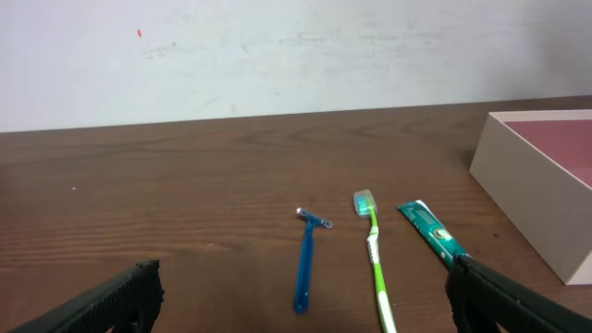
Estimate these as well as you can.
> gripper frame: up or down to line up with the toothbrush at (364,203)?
down
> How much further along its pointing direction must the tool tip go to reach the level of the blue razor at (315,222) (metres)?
0.214 m
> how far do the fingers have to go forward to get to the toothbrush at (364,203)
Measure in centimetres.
23.2 cm
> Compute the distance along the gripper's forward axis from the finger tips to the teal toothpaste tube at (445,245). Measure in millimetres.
162 mm
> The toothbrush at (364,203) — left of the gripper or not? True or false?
false
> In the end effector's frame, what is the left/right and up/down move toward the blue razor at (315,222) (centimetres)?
right 2.1 cm and down 13.9 cm
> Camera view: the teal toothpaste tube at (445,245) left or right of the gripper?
right
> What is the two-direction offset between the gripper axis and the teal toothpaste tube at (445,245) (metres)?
right 0.147 m and down 0.128 m
